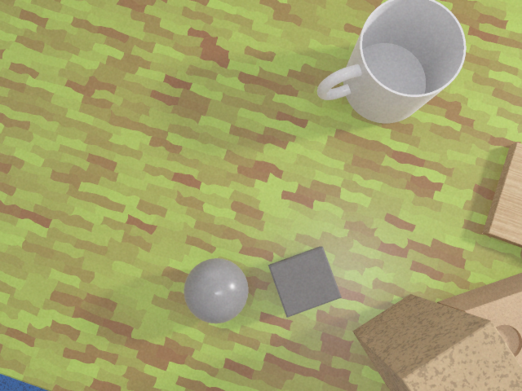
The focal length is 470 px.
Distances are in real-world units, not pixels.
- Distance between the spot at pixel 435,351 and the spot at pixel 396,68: 28.3 cm
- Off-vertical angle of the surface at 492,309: 90 deg
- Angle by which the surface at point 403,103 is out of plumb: 1 deg
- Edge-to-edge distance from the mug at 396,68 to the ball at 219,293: 16.7 cm
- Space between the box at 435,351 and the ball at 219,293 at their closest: 10.3 cm
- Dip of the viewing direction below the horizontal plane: 84 deg
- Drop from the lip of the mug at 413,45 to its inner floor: 8.6 cm
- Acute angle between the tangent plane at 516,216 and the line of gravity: 90 deg
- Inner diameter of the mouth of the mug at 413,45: 8.2 cm
